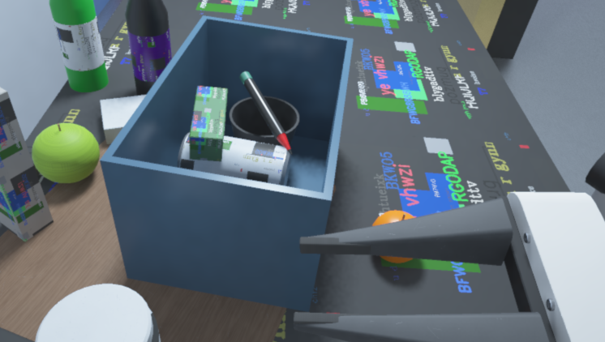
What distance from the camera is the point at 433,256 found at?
0.784 ft

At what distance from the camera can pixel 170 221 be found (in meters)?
0.451

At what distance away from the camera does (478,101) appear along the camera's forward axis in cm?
86.7

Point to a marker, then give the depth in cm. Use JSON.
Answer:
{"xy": [265, 110], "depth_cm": 56.9}

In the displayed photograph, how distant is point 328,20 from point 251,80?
1.721ft

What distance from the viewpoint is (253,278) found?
49.1 cm

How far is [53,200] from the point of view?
1.950ft

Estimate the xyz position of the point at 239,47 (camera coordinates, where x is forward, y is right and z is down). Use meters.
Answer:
(0.649, -0.085, -0.167)

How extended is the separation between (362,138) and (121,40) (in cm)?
49.9

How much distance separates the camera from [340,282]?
1.802 ft

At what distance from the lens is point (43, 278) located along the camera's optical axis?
1.683ft

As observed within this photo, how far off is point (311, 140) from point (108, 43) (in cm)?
44.9

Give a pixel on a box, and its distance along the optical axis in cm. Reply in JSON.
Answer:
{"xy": [208, 124], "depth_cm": 52.1}

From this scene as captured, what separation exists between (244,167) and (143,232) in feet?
0.421

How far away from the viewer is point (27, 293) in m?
0.498

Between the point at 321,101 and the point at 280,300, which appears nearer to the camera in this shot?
the point at 280,300

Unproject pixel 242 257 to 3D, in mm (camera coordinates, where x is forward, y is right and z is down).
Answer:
(471, -59, 84)

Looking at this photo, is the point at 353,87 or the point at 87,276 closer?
the point at 87,276

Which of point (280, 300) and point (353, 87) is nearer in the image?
point (280, 300)
